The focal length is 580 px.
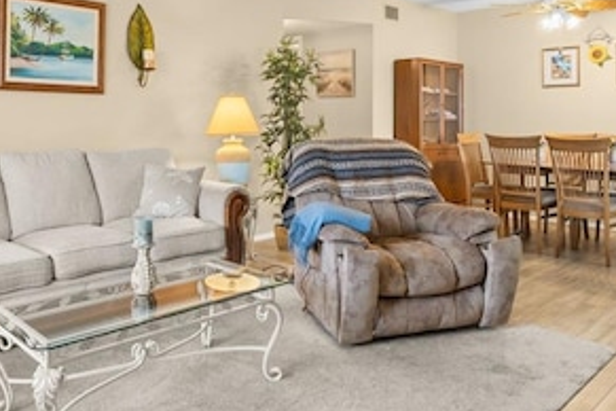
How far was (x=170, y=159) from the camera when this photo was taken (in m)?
4.29

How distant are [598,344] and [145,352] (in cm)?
227

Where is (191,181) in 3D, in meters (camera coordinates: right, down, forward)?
(-0.80, -0.17, 3.85)

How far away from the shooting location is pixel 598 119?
6.42 metres

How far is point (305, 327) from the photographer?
3.31 m

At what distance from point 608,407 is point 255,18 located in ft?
12.9

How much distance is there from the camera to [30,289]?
111 inches

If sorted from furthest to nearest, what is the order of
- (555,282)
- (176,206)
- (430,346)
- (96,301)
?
(555,282)
(176,206)
(430,346)
(96,301)

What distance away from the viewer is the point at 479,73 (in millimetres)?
7161

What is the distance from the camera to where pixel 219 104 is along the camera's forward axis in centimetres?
454

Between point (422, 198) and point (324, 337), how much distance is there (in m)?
1.14

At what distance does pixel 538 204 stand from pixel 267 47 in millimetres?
2690

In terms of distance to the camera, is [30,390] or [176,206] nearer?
[30,390]

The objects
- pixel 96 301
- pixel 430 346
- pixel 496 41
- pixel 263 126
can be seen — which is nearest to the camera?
pixel 96 301

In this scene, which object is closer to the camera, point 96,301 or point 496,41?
point 96,301

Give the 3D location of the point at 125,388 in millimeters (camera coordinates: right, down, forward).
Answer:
(-792, 769, 2549)

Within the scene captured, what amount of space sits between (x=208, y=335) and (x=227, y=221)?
0.92m

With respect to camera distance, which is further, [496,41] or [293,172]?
[496,41]

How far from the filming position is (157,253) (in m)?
3.36

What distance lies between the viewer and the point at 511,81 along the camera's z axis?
6927 millimetres

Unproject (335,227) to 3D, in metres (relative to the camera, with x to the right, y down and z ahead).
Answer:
(0.13, 0.10, 3.08)

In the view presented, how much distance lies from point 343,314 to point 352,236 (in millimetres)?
385

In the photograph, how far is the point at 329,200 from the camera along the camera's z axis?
3.40 meters
